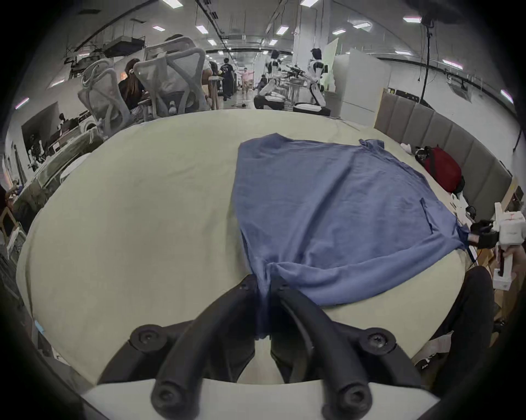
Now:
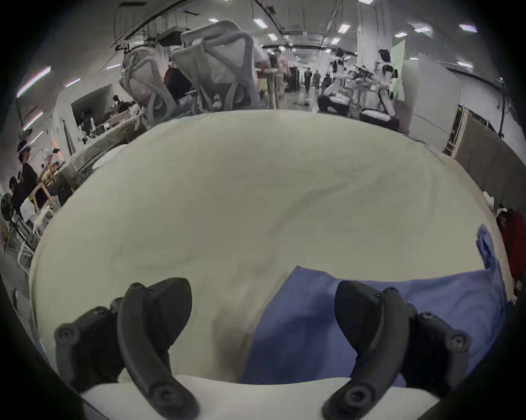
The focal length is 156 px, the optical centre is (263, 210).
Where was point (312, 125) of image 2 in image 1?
[247, 117]
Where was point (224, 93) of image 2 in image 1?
[178, 99]
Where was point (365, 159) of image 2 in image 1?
[281, 129]
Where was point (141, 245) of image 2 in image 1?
[158, 174]
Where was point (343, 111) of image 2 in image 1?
[279, 108]
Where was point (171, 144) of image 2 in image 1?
[147, 138]
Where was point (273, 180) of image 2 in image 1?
[227, 141]
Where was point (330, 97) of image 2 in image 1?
[266, 96]
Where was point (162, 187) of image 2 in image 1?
[159, 154]
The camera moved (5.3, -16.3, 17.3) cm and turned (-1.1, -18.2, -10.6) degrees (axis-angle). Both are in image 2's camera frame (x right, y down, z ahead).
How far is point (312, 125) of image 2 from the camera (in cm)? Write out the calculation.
Match in image 1: (247, 117)
Lens distortion: too large to triangulate
Estimated depth ≈ 46.0 cm
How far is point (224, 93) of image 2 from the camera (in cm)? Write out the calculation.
Match in image 1: (178, 99)
Lens distortion: too large to triangulate
Estimated depth ≈ 76.5 cm
